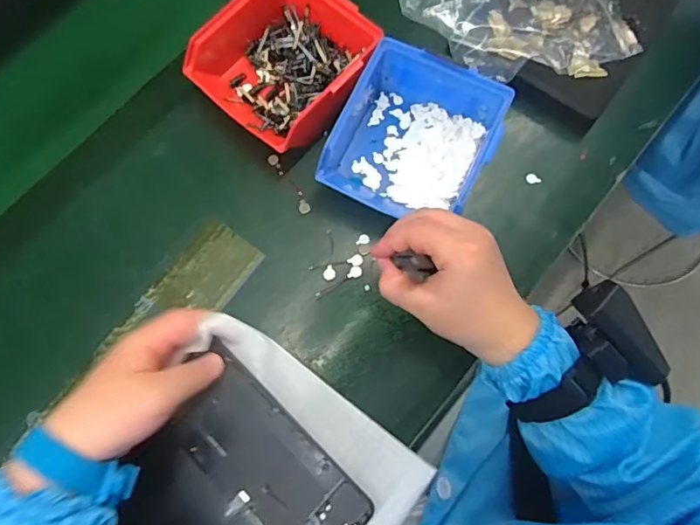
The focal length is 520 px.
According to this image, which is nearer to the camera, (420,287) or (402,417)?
(420,287)

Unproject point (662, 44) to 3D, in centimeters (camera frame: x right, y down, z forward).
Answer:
(32.4, -22.6, 54.5)

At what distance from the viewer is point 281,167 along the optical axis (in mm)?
472

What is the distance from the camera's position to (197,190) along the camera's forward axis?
1.514 feet

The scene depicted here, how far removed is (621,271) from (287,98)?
0.934m

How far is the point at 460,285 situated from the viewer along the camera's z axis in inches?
13.23

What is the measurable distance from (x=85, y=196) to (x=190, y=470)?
0.842 feet

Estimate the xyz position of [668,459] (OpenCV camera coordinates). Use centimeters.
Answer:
(20.7, 12.8, 34.6)

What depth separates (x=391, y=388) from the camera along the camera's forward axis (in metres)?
0.439

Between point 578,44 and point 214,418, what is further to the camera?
point 578,44

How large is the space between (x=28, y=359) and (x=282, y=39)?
0.358 metres

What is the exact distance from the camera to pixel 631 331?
341 mm

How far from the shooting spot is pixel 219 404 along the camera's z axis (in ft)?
1.138

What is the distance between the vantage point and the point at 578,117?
47.3 cm

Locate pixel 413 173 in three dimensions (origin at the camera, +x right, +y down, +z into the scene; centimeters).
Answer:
(5.7, -8.0, 47.0)

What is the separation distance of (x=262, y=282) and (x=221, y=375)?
11.6cm

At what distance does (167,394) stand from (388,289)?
155 millimetres

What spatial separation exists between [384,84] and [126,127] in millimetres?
240

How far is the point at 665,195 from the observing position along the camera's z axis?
809mm

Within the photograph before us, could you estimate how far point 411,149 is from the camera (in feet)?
1.565

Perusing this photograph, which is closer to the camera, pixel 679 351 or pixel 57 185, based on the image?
pixel 57 185

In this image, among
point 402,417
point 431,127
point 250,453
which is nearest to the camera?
point 250,453

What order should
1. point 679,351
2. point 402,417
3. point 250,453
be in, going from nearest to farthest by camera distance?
1. point 250,453
2. point 402,417
3. point 679,351
